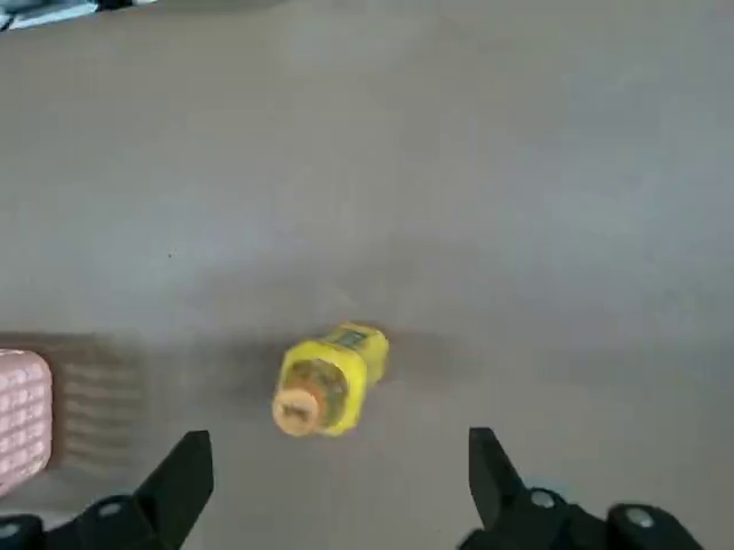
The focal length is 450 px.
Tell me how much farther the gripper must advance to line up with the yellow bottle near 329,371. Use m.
0.140 m or so.

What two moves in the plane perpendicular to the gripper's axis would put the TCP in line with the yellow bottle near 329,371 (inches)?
It's 0.7 in to the left and 1.0 in down in the gripper's frame.

